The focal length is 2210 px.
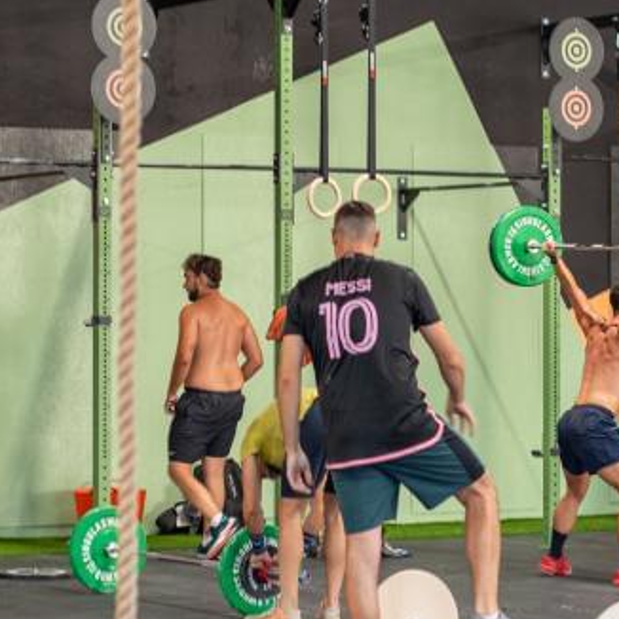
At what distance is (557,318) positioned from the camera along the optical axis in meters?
10.6

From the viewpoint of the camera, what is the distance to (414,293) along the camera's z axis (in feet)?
18.3

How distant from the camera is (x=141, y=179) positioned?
34.6 ft

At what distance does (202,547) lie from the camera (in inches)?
372

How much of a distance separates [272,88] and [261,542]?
4.12m

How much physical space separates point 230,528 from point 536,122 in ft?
11.7

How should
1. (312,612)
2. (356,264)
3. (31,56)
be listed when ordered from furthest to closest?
(31,56)
(312,612)
(356,264)

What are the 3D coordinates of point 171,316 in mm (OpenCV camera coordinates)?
(-670, 32, 10790)

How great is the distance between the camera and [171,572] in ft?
30.0

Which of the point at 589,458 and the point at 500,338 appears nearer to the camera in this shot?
the point at 589,458

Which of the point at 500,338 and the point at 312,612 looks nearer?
the point at 312,612

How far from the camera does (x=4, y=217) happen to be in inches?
413

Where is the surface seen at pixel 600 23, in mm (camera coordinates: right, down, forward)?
(1508, -1479, 11418)

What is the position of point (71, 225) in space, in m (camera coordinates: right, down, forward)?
(-1.14, -0.40, 10.62)

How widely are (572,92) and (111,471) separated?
2786 millimetres

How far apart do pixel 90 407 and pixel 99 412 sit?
3.32 feet

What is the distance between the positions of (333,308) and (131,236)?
289 cm

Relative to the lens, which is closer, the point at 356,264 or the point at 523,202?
the point at 356,264

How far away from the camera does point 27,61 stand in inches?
413

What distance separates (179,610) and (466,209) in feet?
13.3

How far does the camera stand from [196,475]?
32.9 ft

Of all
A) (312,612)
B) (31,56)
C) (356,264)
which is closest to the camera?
(356,264)

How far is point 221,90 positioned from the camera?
10.9 metres
